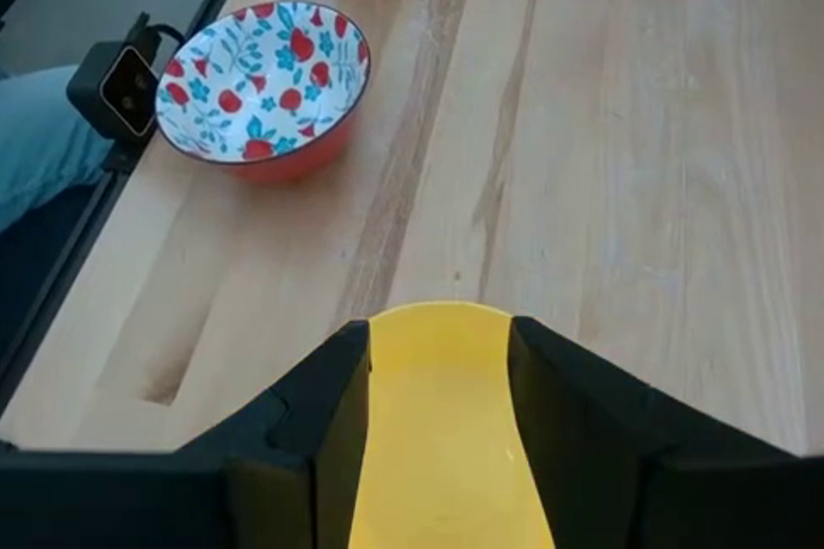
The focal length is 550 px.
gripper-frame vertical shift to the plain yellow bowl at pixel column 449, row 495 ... 12.2 cm down
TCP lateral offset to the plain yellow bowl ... 1.8 cm to the right
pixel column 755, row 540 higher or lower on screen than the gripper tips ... lower
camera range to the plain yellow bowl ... 22.9 cm
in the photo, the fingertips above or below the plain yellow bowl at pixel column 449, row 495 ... above
